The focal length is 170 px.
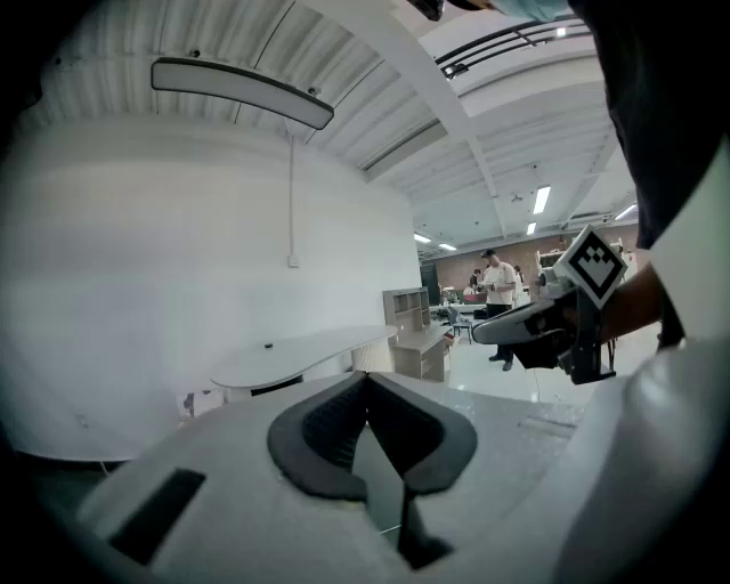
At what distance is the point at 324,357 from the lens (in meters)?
0.75

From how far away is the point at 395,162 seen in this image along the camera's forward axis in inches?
67.70

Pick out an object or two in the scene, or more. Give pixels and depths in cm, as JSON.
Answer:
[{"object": "table", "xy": [298, 356], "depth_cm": 78.4}]

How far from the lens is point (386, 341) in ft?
3.91

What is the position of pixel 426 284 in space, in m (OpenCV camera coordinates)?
(0.987, -0.090, 2.743)

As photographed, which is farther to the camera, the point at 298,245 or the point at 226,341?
the point at 298,245

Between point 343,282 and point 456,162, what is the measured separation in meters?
2.22

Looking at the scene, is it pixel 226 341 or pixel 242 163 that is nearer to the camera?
pixel 226 341

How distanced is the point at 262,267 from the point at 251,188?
62.2 centimetres

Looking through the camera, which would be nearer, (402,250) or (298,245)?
(298,245)

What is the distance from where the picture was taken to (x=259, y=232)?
1.08 metres

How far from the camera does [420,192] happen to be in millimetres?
2661

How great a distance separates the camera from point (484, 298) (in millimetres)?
3495

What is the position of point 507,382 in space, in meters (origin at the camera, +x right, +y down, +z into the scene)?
(1.767, 1.166, 1.644)

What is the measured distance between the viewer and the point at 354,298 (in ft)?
5.36

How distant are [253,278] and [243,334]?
1.229 ft

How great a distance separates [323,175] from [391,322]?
1709 mm

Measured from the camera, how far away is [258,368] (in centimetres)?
63.6
